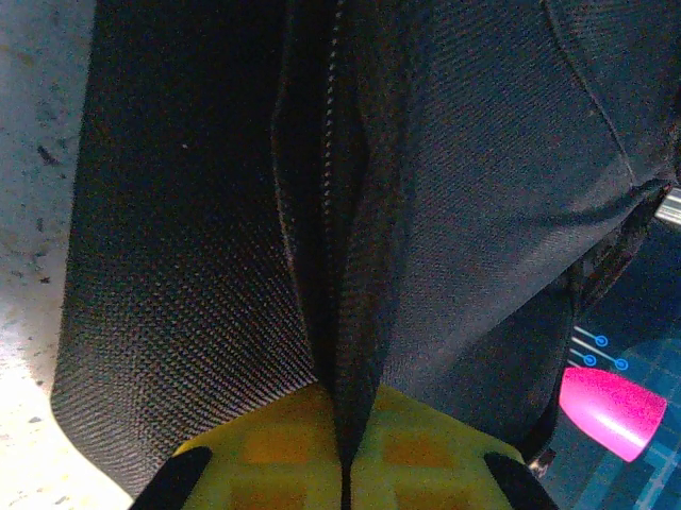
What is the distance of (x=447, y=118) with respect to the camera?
10.2 centimetres

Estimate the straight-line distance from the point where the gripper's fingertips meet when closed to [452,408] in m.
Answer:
0.092

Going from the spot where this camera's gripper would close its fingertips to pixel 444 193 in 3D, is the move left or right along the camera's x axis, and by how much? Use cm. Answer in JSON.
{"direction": "right", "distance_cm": 2.7}

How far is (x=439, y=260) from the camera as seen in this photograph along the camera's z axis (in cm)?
12.1

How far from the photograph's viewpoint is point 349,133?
0.075 metres

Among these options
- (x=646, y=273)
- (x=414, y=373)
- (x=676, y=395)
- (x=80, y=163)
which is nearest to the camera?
(x=80, y=163)

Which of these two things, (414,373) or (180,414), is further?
(414,373)

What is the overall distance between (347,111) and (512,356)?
170 millimetres

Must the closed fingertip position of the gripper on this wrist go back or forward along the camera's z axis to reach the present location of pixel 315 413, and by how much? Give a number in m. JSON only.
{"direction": "back", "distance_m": 0.018}

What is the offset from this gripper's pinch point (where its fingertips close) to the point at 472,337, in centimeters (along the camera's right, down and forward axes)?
(5.0, -0.2, 6.7)

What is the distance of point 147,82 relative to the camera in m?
0.068

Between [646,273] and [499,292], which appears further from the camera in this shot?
[646,273]

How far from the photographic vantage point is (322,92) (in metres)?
0.076

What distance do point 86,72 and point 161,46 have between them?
0.041 feet

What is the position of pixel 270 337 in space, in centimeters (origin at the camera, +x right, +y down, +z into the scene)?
(-1.5, 1.8, 8.8)

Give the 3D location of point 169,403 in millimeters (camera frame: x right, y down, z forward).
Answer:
(-36, 31, 86)

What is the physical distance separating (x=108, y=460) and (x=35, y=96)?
0.257 feet

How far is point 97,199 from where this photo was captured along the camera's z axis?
7.4 cm

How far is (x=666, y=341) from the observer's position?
636mm

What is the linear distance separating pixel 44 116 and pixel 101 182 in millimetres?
13

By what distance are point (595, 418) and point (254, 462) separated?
0.531m

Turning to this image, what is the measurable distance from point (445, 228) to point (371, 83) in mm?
57

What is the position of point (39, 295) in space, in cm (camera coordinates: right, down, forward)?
(-5.5, 0.8, 7.6)

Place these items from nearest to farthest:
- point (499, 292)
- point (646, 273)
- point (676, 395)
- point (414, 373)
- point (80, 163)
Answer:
1. point (80, 163)
2. point (414, 373)
3. point (499, 292)
4. point (676, 395)
5. point (646, 273)

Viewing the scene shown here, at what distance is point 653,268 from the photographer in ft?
2.208

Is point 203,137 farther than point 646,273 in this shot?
No

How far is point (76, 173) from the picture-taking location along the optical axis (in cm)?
7.1
